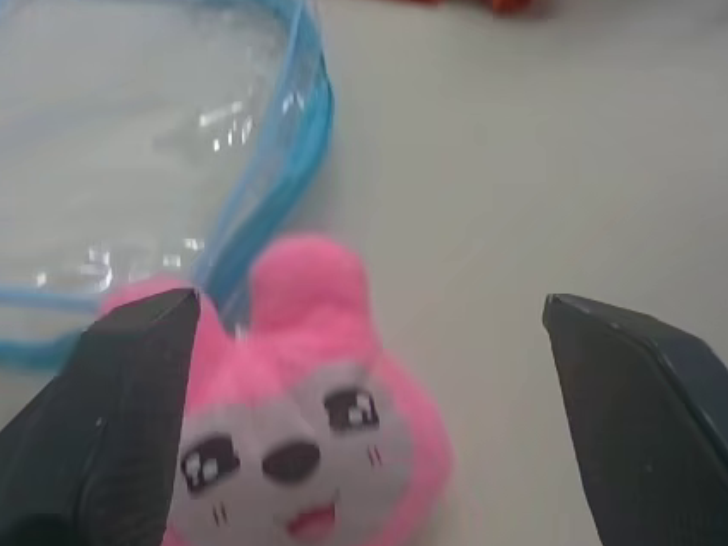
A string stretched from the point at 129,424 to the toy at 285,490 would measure 12cm.
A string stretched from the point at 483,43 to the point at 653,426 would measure 33cm.
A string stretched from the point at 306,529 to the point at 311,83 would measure 22cm.
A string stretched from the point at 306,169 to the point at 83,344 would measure 22cm.
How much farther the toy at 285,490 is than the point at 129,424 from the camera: 11cm.
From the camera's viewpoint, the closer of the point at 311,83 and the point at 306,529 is the point at 306,529.
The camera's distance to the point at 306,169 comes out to 28cm.
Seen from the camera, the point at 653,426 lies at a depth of 7cm.
